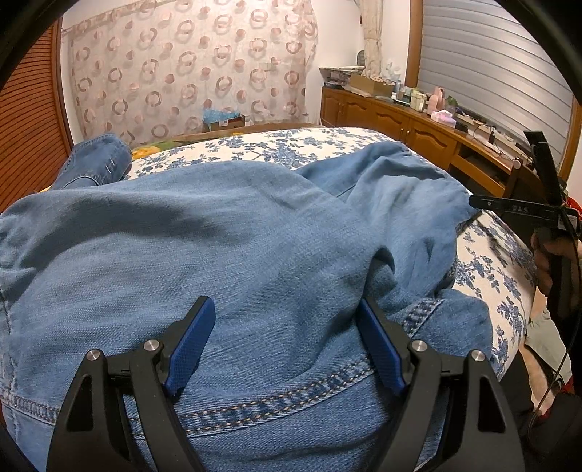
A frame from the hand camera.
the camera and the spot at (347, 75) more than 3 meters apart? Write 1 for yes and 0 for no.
0
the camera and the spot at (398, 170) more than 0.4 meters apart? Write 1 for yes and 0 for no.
0
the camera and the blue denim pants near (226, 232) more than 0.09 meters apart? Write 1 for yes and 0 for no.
1
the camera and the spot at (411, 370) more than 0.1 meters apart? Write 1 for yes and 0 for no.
0
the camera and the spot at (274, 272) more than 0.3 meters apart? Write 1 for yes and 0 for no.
0
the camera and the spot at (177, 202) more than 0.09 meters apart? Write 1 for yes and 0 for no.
1
